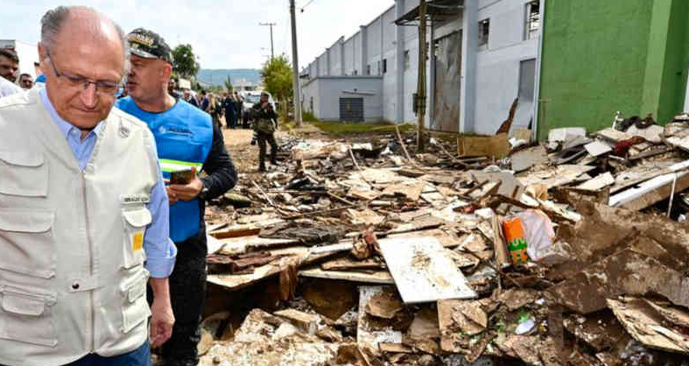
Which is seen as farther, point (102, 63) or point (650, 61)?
point (650, 61)

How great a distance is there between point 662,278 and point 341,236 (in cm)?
313

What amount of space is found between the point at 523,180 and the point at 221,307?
6.97 meters

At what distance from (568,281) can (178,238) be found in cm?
305

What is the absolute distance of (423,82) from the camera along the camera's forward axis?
13.4 m

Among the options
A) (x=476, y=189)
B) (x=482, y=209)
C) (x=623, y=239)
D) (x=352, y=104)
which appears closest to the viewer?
(x=623, y=239)

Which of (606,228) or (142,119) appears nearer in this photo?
(142,119)

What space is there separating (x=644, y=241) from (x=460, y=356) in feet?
6.04

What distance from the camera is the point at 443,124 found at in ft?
84.8

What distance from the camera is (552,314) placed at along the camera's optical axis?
4.10 metres

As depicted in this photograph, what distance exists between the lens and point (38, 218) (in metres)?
1.61

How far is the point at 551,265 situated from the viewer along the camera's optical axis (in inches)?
188

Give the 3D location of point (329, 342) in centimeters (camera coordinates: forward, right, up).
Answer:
(422, -15, -137)

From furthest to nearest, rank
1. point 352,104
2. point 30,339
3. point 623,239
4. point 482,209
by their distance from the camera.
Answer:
1. point 352,104
2. point 482,209
3. point 623,239
4. point 30,339

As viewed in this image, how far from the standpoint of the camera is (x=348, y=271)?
5.03m

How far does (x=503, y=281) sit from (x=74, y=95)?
415 centimetres

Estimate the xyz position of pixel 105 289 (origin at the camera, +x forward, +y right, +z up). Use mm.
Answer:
(1775, -926, -412)

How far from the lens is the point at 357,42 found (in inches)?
1757

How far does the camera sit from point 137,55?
111 inches

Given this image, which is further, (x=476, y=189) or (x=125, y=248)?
(x=476, y=189)

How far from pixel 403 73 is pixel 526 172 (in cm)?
2302

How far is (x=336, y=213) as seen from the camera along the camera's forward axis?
7.88 metres

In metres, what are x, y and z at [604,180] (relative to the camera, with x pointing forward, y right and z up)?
(8.49, 3.92, 0.01)
